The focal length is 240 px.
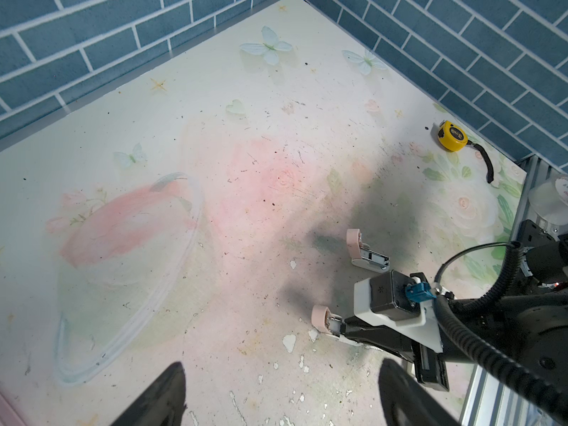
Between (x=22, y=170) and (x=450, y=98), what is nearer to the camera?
(x=22, y=170)

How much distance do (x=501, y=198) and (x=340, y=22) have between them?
569 mm

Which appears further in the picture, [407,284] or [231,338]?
[231,338]

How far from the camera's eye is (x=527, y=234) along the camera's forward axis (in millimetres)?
477

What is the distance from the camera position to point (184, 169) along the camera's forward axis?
37.4 cm

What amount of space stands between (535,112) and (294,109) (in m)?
0.557

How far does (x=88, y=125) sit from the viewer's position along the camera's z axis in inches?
14.50

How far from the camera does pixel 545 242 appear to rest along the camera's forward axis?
1.576ft

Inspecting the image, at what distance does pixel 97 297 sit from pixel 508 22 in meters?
0.842

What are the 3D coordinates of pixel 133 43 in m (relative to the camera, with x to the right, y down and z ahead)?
(-0.255, -0.267, 0.423)

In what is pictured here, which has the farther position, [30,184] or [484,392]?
[484,392]

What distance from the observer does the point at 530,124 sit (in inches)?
22.98

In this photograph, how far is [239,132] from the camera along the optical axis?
42.7cm

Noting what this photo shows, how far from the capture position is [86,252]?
29.6 cm

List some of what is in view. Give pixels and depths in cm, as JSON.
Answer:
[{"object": "yellow tape measure", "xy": [452, 136], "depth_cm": 52.6}]

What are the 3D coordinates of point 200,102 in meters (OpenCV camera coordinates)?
(-0.149, -0.180, 0.434)

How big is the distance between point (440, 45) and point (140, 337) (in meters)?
0.801

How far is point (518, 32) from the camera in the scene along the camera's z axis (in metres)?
0.513
